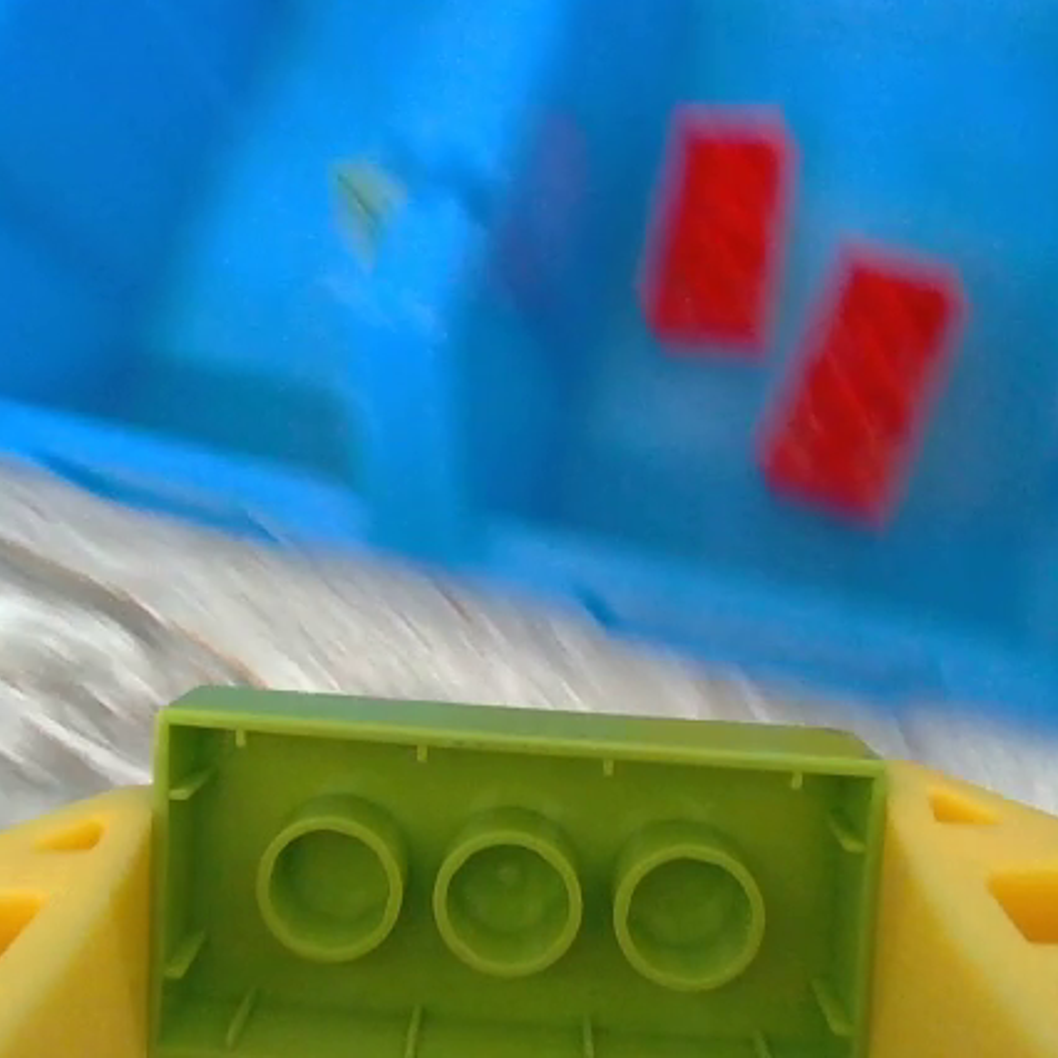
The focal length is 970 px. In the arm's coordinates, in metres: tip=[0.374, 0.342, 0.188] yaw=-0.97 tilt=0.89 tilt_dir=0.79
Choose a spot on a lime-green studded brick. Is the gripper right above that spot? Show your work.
Lime-green studded brick: at (510, 885)
Spot straight below the gripper: (501, 830)
Gap right in the image ≈ 0.003 m
Gap up in the image ≈ -0.006 m
Image right, in the arm's axes = (cos(yaw), sin(yaw)) = (cos(-0.97), sin(-0.97)) = (0.565, -0.825)
Image up, in the arm's axes = (-sin(yaw), cos(yaw)) = (0.825, 0.565)
Move = gap right · image right + gap up · image up = 0.003 · (0.565, -0.825) + (-0.006) · (0.825, 0.565) = (-0.003, -0.006) m
Goal = tip + move = (0.374, 0.342) + (-0.003, -0.006) = (0.371, 0.336) m
Distance to move = √((-0.003)² + (-0.006)²) = 0.007 m
Lined up (within 0.02 m)? 0.007 < 0.02, so yes
